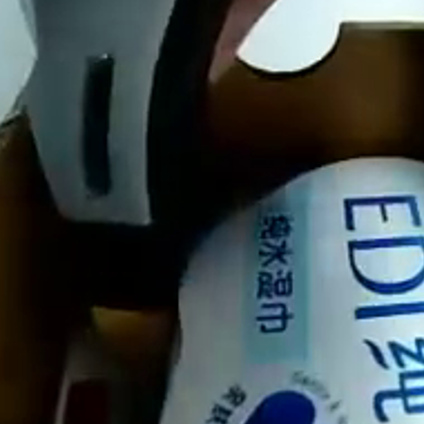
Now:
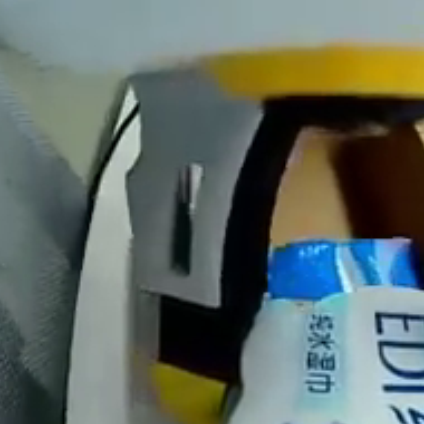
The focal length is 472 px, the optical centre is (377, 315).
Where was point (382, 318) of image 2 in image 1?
moved
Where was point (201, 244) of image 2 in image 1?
moved
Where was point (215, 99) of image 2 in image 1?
moved
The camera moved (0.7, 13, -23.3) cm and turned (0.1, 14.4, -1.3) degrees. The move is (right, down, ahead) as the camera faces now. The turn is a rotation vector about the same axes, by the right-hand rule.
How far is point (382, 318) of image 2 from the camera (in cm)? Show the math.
Same point in image 1: it moved, so can't triangulate
Depth ≈ 12.8 cm
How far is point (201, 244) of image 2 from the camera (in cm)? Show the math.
Same point in image 1: it moved, so can't triangulate
Depth ≈ 10.0 cm
